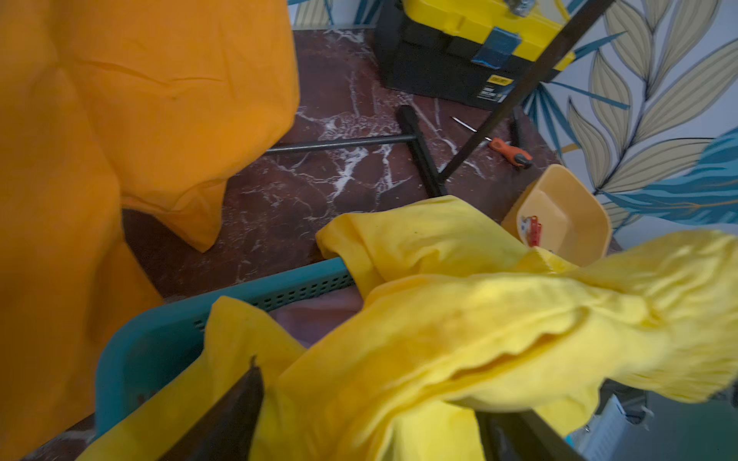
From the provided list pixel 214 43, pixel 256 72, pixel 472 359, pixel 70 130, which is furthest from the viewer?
pixel 256 72

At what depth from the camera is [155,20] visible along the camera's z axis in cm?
19.7

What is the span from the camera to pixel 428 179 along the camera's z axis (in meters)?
0.447

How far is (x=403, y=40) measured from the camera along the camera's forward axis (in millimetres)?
420

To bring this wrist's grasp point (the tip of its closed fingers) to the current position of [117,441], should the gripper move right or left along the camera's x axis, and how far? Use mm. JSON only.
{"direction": "left", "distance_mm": 144}

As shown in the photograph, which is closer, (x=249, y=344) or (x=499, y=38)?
(x=249, y=344)

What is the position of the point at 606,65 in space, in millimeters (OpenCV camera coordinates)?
(507, -329, 549)

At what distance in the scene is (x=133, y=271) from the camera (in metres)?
0.228

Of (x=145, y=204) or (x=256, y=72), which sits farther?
(x=256, y=72)

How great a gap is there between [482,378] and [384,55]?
1.783ft

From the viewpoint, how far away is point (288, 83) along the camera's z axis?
31.2 cm

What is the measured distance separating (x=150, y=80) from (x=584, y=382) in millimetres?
327

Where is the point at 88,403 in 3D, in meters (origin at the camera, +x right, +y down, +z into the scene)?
(-0.236, 0.138, 0.217)

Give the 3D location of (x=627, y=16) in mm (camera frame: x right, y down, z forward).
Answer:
(506, -390, 502)

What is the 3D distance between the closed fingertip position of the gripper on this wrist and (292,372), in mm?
27

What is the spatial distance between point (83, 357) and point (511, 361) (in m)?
0.299

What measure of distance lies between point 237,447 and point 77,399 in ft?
0.822

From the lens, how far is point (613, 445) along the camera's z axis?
393 millimetres

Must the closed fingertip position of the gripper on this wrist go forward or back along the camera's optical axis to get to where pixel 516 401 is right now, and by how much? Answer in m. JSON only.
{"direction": "back", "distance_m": 0.025}

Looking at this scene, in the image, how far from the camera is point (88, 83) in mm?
188

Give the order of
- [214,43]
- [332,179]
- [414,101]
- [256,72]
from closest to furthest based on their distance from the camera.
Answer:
[214,43] → [256,72] → [332,179] → [414,101]

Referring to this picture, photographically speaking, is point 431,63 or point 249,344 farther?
point 431,63

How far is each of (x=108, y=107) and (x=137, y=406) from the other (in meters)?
0.209

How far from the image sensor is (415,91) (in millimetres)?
528

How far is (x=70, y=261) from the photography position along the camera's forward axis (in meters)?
0.187

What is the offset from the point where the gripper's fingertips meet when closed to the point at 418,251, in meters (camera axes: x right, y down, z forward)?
(0.047, -0.031, 0.148)

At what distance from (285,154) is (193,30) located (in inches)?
7.01
